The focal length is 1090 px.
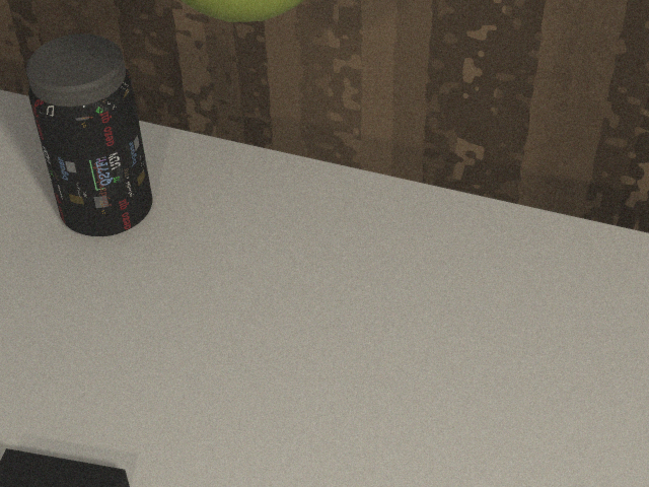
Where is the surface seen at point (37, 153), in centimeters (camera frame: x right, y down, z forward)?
(-20.8, -6.5, 78.6)

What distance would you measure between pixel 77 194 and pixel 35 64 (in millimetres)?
87

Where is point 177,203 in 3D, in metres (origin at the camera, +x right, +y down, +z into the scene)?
(-0.100, -0.027, 0.746)

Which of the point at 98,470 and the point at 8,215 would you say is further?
the point at 8,215

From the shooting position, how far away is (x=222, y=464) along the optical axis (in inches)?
23.46

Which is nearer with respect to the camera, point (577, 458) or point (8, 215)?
point (577, 458)

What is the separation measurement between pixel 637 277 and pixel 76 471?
361 mm

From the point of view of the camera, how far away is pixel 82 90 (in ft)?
2.089

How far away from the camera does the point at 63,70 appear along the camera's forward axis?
0.646 meters

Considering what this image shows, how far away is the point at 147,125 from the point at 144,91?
0.463 metres

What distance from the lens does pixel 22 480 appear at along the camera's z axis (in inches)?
22.34

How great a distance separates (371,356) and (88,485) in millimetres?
181

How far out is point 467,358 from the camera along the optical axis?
645 millimetres

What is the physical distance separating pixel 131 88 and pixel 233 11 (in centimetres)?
25.7

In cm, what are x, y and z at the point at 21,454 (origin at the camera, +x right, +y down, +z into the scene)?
(-16.1, 11.2, 57.9)

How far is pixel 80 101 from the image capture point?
64.2cm

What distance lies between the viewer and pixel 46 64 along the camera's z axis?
2.136 feet

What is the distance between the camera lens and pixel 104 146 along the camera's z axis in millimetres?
666

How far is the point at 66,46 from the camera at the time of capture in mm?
664

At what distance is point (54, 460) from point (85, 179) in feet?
0.613
